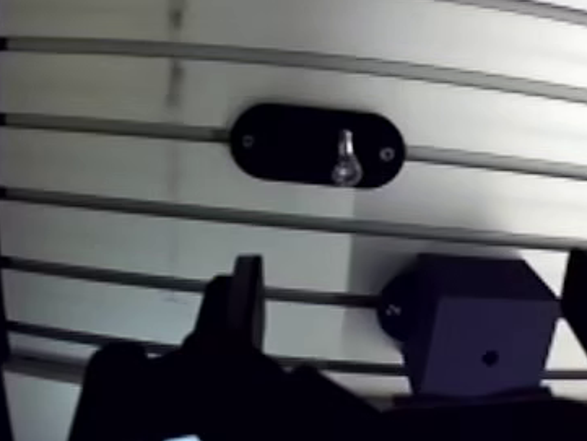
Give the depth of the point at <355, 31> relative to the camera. approx. 356 millimetres
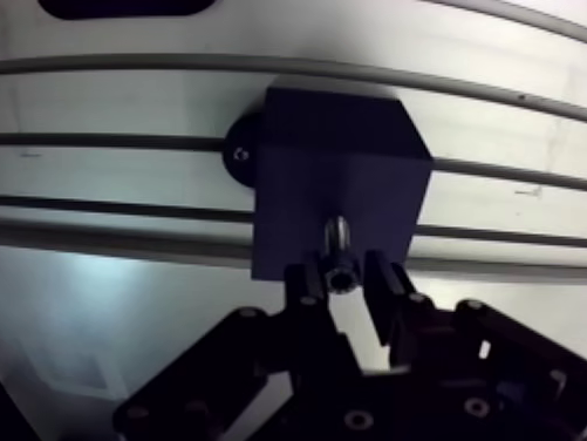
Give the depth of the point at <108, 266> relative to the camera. approx. 295 millimetres
